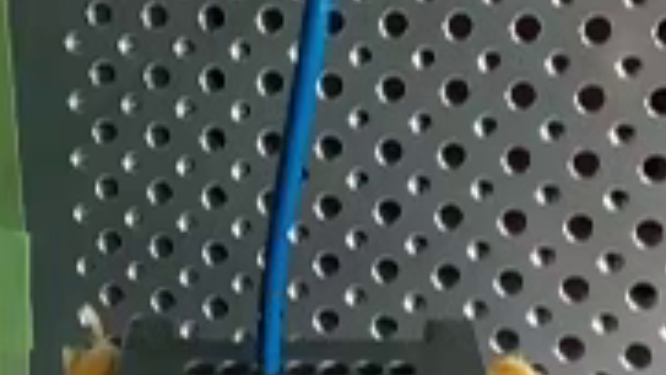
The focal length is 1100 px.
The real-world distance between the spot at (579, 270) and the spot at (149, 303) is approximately 0.150 m.
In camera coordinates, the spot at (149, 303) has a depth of 0.392 m.
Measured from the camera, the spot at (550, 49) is 0.336 m away.
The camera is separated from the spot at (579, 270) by 0.349 m.
